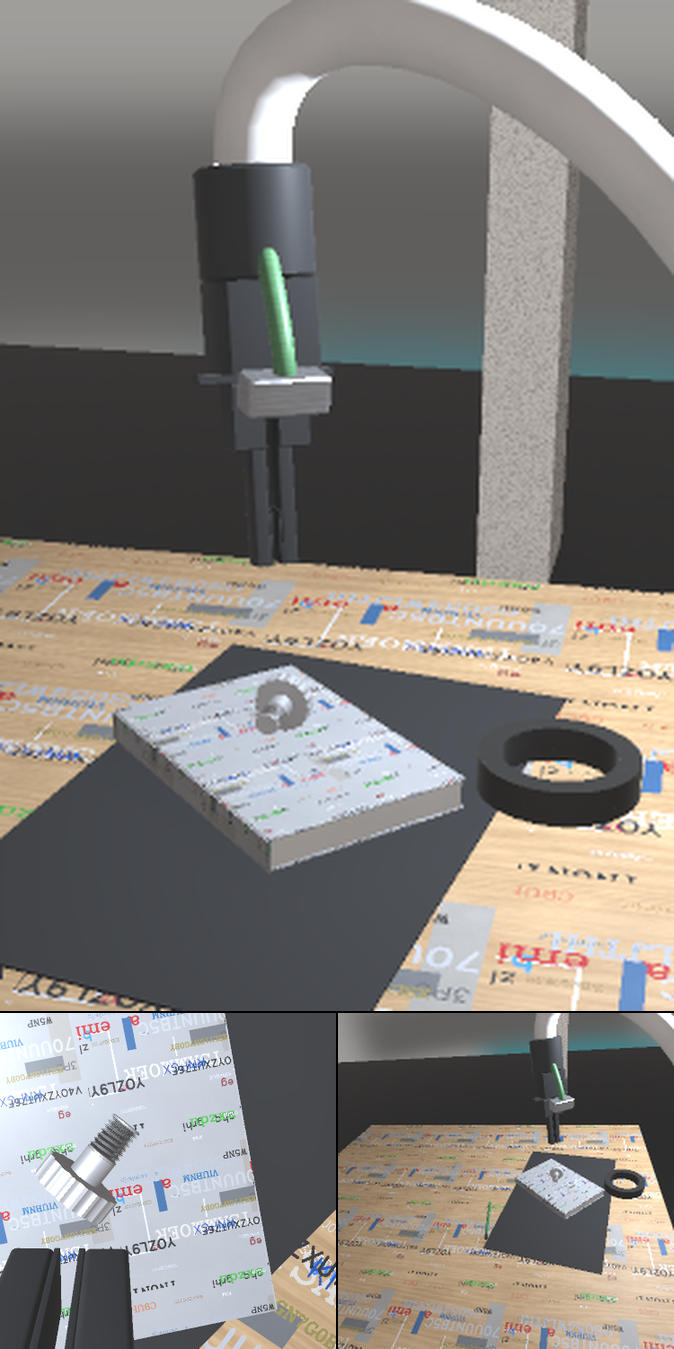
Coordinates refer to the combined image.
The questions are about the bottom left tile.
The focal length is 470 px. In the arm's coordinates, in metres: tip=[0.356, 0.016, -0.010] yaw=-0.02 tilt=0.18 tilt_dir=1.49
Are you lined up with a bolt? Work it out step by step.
Bolt: pixel (87, 1172)
Going straight down, the gripper lands at: (85, 1204)
Offset right in the image ≈ 0.000 m
Offset up in the image ≈ 0.012 m
Image right, in the arm's axes = (cos(yaw), sin(yaw)) = (cos(-0.02), sin(-0.02)) = (1.000, -0.020)
Image up, in the arm's axes = (-sin(yaw), cos(yaw)) = (0.020, 1.000)
Move = offset right · image right + offset up · image up = 0.000 · (1.000, -0.020) + 0.012 · (0.020, 1.000) = (0.000, 0.012) m
New position = tip + move = (0.356, 0.016) + (0.000, 0.012) = (0.356, 0.028) m
Length of the move = √(0.000² + 0.012²) = 0.012 m
Lined up (within 0.02 m)? 0.012 < 0.02, so yes
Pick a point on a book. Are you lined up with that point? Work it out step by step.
Book: pixel (77, 1062)
Going straight down, the gripper lands at: (85, 1204)
Offset right in the image ≈ -0.006 m
Offset up in the image ≈ 0.063 m
Image right, in the arm's axes = (cos(yaw), sin(yaw)) = (cos(-0.02), sin(-0.02)) = (1.000, -0.020)
Image up, in the arm's axes = (-sin(yaw), cos(yaw)) = (0.020, 1.000)
Move = offset right · image right + offset up · image up = -0.006 · (1.000, -0.020) + 0.063 · (0.020, 1.000) = (-0.005, 0.063) m
New position = tip + move = (0.356, 0.016) + (-0.005, 0.063) = (0.351, 0.079) m
Length of the move = √((-0.005)² + 0.063²) = 0.063 m
Lined up (within 0.02 m)? 0.063 ≥ 0.02, so no
